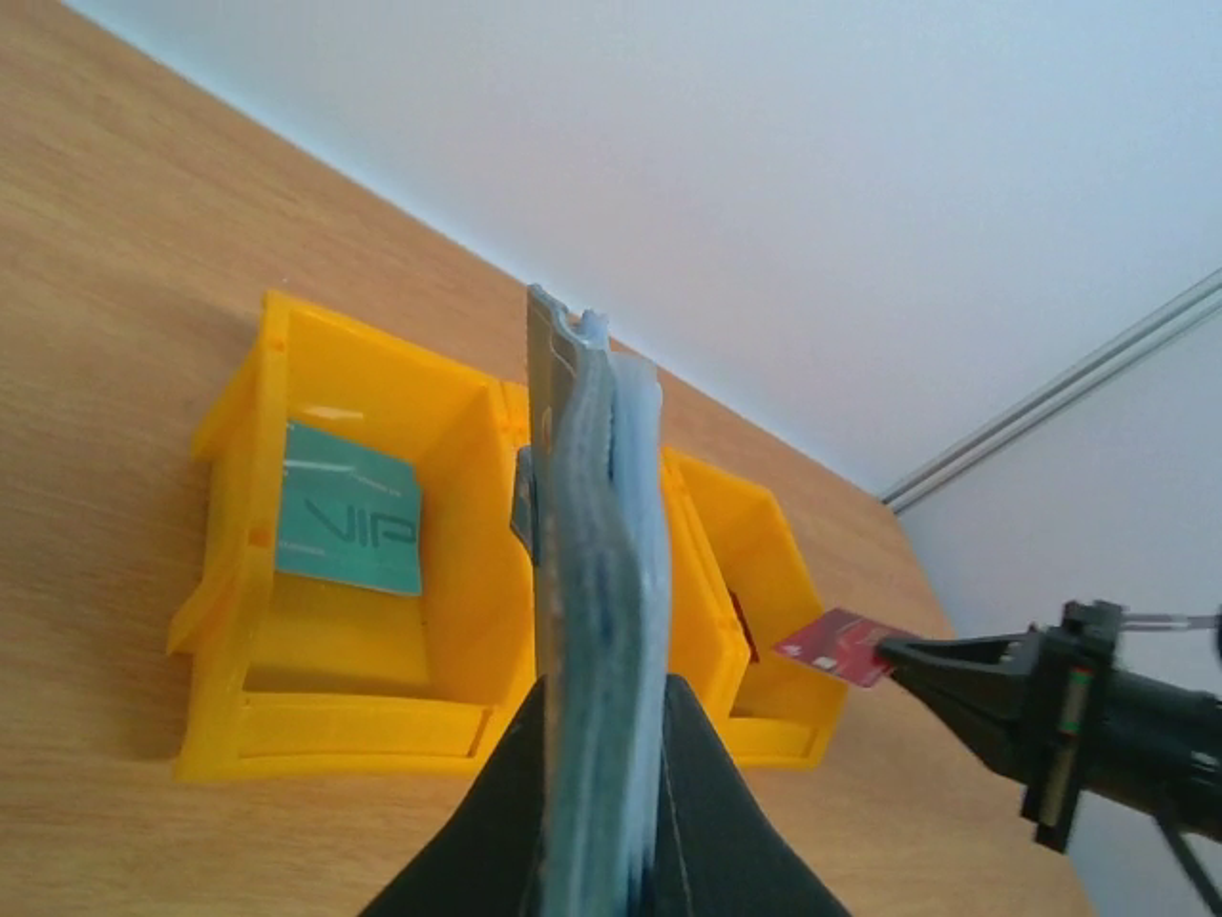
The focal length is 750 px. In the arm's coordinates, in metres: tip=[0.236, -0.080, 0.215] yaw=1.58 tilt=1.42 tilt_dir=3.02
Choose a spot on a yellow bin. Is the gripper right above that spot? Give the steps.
Yellow bin: at (319, 677)
Going straight down, the gripper lands: below the picture
Error right in the picture ≈ 0.022 m
Error up in the picture ≈ 0.125 m
Picture right, in the arm's axes = (cos(yaw), sin(yaw)) = (cos(1.58), sin(1.58)) = (-0.009, 1.000)
Picture up, in the arm's axes = (-sin(yaw), cos(yaw)) = (-1.000, -0.009)
Move = error right · picture right + error up · picture up = 0.022 · (-0.009, 1.000) + 0.125 · (-1.000, -0.009) = (-0.125, 0.021) m
Target = tip + move = (0.236, -0.080) + (-0.125, 0.021) = (0.111, -0.059) m
Length of the move = √((-0.125)² + 0.021²) = 0.127 m
Lined up (within 0.02 m)? 0.127 ≥ 0.02, so no
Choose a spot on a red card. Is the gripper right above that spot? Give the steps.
Red card: at (837, 644)
Going straight down, the gripper lands: below the picture
Error right in the picture ≈ 0.249 m
Error up in the picture ≈ 0.203 m
Picture right, in the arm's axes = (cos(yaw), sin(yaw)) = (cos(1.58), sin(1.58)) = (-0.009, 1.000)
Picture up, in the arm's axes = (-sin(yaw), cos(yaw)) = (-1.000, -0.009)
Move = error right · picture right + error up · picture up = 0.249 · (-0.009, 1.000) + 0.203 · (-1.000, -0.009) = (-0.205, 0.247) m
Target = tip + move = (0.236, -0.080) + (-0.205, 0.247) = (0.031, 0.167) m
Length of the move = √((-0.205)² + 0.247²) = 0.321 m
Lined up (within 0.02 m)? 0.321 ≥ 0.02, so no
